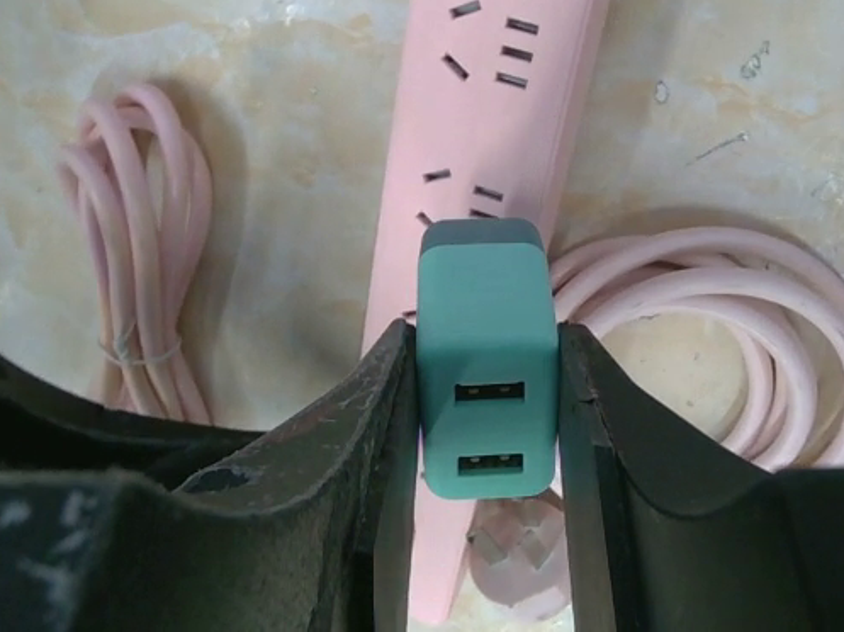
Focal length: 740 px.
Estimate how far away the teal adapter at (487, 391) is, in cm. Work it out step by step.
Physical size ≈ 5.5 cm
Opposite edges: (487, 220), (487, 498)
Size in pixels = 498 - 220 = 278 px
Distance = focal length × physical size / size in pixels = 740 × 5.5 / 278 = 14.6 cm
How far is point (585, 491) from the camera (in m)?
0.094
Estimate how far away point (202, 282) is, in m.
0.255
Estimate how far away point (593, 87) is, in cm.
20.2
